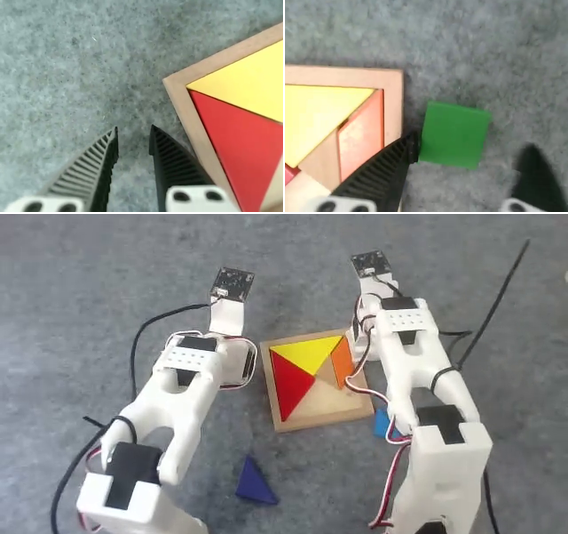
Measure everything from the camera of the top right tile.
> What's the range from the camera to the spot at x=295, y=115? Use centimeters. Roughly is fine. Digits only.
12
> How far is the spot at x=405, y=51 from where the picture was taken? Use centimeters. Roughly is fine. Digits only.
12
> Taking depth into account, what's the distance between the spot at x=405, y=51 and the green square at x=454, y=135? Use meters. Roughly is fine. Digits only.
0.06
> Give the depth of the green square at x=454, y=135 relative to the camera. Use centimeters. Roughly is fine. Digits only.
12
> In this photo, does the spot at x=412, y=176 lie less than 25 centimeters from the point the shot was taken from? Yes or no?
Yes.
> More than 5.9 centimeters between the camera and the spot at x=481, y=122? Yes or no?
Yes.
